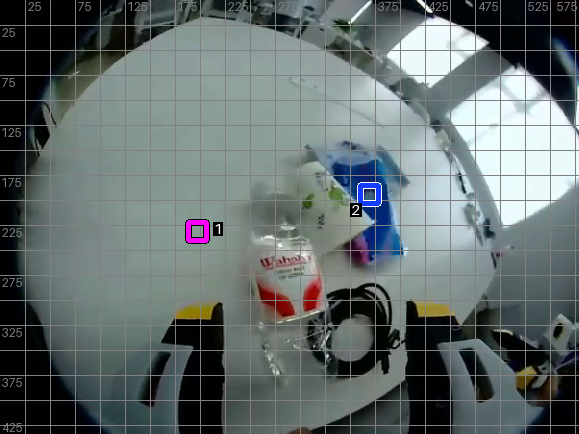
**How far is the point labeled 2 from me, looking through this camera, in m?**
0.246

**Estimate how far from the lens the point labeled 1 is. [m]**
0.152

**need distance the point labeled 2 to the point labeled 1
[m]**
0.209

